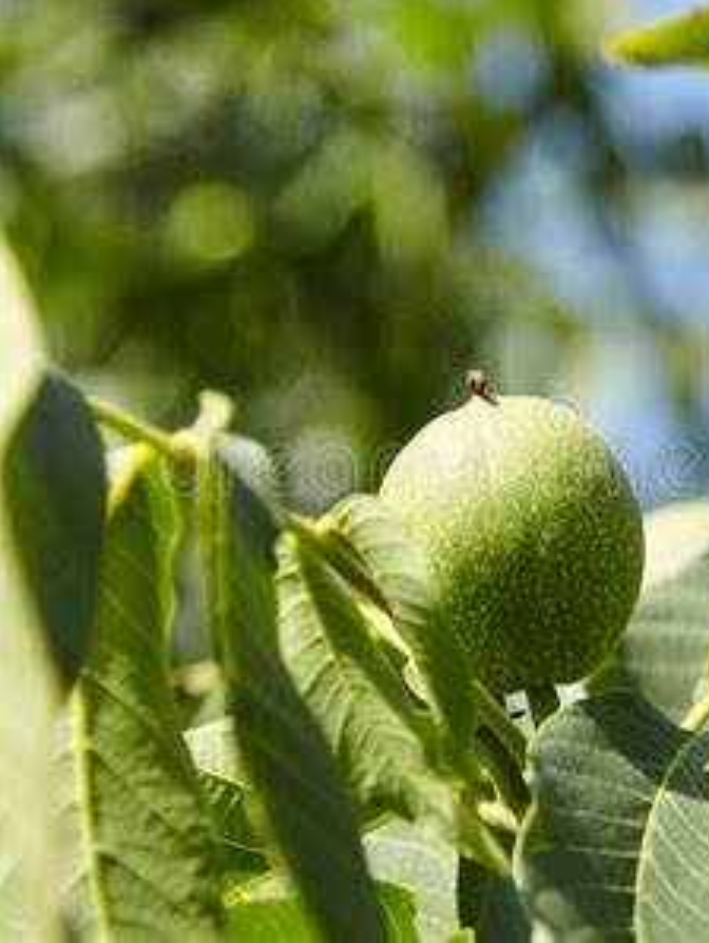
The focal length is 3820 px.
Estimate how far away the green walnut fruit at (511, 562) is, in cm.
60.7
